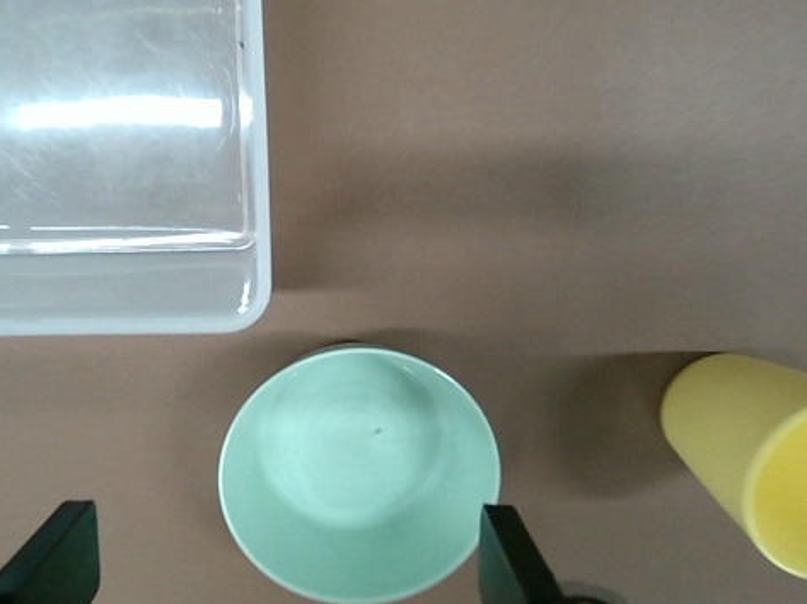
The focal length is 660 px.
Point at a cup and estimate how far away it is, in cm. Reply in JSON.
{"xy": [773, 435], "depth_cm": 24.0}
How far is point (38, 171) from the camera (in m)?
0.29
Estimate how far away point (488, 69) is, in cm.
28.8
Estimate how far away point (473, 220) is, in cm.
30.2
